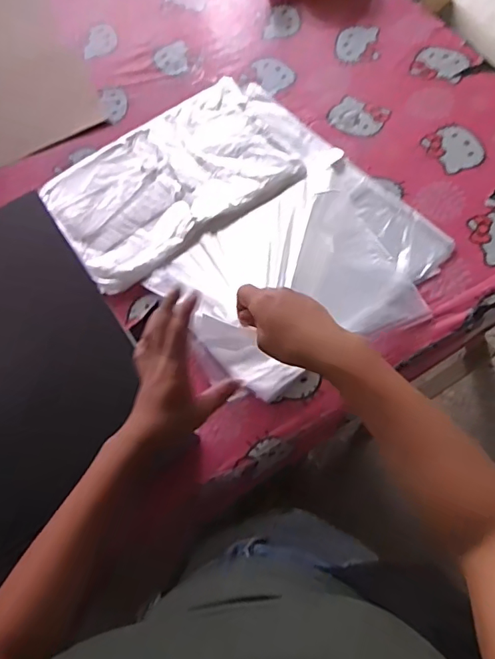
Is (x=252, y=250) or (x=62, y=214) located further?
(x=62, y=214)

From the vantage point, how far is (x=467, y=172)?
681mm

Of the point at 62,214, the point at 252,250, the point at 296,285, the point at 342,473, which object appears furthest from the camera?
the point at 342,473

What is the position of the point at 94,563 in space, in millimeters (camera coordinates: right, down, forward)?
(-126, 194, 418)

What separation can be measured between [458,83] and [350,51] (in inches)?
6.74

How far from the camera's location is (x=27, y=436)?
0.682 metres

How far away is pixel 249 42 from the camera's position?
817 mm

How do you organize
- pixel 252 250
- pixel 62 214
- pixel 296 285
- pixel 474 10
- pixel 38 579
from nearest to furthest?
pixel 38 579 < pixel 296 285 < pixel 252 250 < pixel 62 214 < pixel 474 10

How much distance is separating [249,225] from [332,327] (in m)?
0.247

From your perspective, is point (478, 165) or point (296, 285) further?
point (478, 165)

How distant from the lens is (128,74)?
0.798 meters

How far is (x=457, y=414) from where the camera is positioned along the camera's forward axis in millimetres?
1370

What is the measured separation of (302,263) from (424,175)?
0.804ft

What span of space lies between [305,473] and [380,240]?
66.5cm

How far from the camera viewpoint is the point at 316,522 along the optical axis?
79.7 cm

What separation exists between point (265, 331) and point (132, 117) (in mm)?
489

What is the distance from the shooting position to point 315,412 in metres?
0.562

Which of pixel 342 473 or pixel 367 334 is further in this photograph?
pixel 342 473

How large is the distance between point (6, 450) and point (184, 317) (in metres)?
0.370

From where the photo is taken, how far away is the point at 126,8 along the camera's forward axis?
2.900ft

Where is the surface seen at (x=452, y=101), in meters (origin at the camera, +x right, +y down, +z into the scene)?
(0.297, -0.330, 0.728)

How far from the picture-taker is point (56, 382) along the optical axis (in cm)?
69.5

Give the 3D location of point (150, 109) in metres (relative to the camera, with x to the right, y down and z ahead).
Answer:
(-0.149, -0.336, 0.771)
